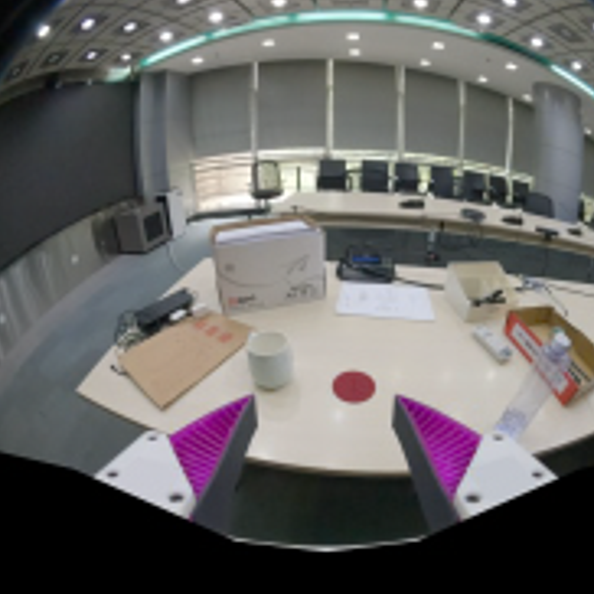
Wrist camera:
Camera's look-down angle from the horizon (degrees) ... 30
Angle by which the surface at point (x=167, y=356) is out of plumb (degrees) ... 86
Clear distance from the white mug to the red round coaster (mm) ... 85
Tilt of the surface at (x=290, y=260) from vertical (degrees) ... 0
